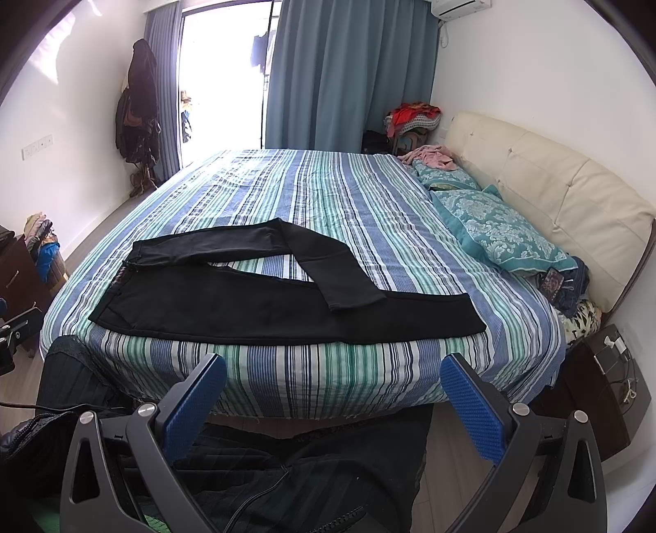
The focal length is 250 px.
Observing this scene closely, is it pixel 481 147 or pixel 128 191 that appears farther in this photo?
pixel 128 191

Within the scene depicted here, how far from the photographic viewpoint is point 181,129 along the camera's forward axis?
2270 mm

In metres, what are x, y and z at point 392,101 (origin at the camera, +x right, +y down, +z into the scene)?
(0.645, -1.935, 2.142)

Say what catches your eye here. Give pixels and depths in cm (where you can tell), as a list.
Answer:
- headboard (554,189)
- curtains (349,74): 184.0 cm
- pants (254,304): 50.4 cm

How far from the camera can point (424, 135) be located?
214.9cm

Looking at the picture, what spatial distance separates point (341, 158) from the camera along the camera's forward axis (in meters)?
1.637

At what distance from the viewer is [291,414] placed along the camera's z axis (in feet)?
1.645

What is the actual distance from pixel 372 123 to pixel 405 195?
1680 mm

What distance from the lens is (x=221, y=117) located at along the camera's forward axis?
2621 mm

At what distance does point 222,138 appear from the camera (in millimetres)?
2808

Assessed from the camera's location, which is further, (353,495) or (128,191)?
(128,191)

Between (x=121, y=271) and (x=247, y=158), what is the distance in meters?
1.249

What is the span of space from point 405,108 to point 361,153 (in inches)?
27.15

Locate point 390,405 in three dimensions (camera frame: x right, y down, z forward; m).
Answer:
(0.132, 0.283, 0.517)

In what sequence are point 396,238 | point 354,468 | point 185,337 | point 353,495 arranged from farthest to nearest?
point 396,238, point 185,337, point 354,468, point 353,495

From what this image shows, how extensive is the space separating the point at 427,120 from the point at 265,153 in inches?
62.79

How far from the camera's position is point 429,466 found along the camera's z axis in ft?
2.109

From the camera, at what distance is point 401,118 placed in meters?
2.007
